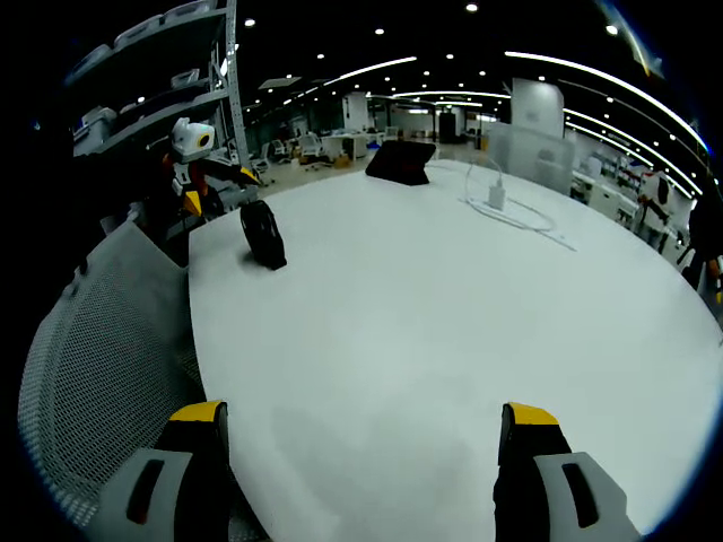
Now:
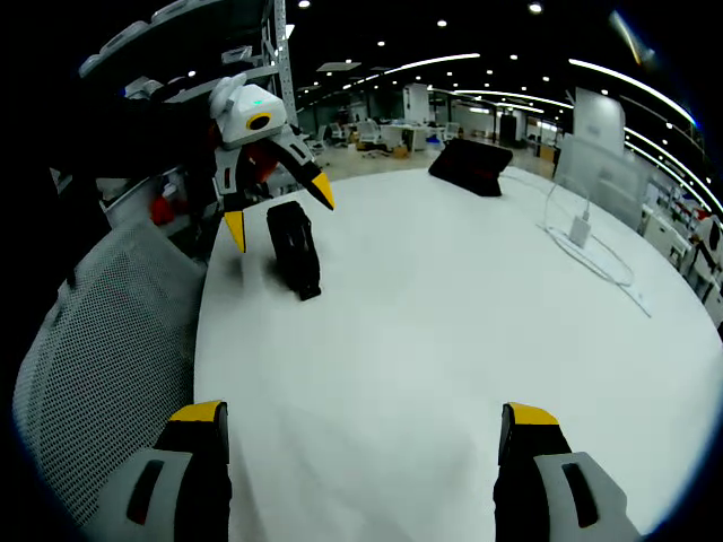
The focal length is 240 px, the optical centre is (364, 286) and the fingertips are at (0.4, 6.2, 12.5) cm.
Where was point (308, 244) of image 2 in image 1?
[274, 230]
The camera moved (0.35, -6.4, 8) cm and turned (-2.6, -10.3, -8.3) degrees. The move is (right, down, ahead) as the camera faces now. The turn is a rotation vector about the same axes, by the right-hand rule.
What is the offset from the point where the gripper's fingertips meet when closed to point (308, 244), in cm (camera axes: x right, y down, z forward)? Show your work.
Same point in image 1: (274, 230)
Lens distortion: too large to triangulate
Depth by eye ≈ 24.8 cm
Right of the camera ≈ -5.9 cm
Down from the camera ≈ -4.5 cm
From the fingertips = (right, down, depth) − fingertips = (-5.9, -4.5, 24.8) − (0.4, 6.2, 12.5) = (-6.3, -10.7, 12.3) cm
Between the fingers? no
